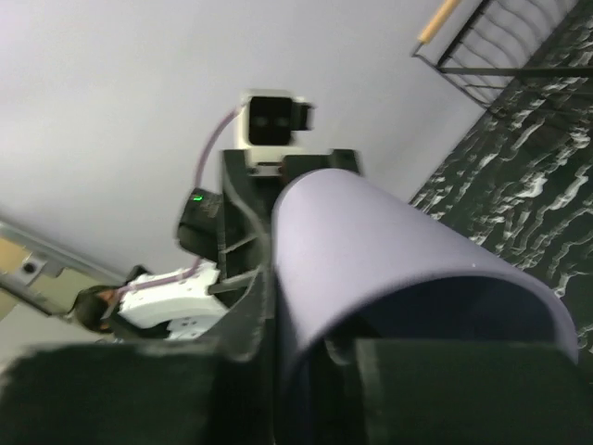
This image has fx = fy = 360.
Would you say the cup near x=371, y=250 sits under 60 millimetres away from the camera?
A. No
B. Yes
A
Please verify whether the lens is less than 1300 millimetres from the spot at x=341, y=46.
A. Yes
B. No
A
The spot at x=122, y=260 is how far from the camera?
A. 802 millimetres
B. 1500 millimetres
A
I'd like the distance from the camera to the spot at x=311, y=195.
A. 161 millimetres
B. 259 millimetres
A
i need the depth for the spot at x=4, y=225
A. 255 millimetres
B. 709 millimetres
C. 425 millimetres
D. 153 millimetres
B
What depth does the camera see the spot at x=496, y=80 at?
A. 963 millimetres
B. 683 millimetres
B
